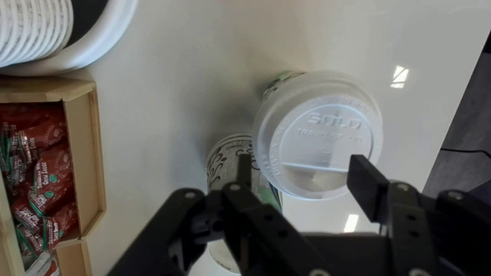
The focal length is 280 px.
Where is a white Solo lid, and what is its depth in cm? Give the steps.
Pixel: (317, 124)
Edge pixels: (270, 182), (362, 89)
Size in pixels = √((362 − 270)² + (182 − 89)²) = 131 px
Physical size ≈ 8.3 cm
Depth = focal length × physical size ÷ size in pixels = 280 × 8.3 ÷ 131 = 17.7 cm
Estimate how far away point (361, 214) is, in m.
0.361
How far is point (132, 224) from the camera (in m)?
0.365
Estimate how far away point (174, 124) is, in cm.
31.0
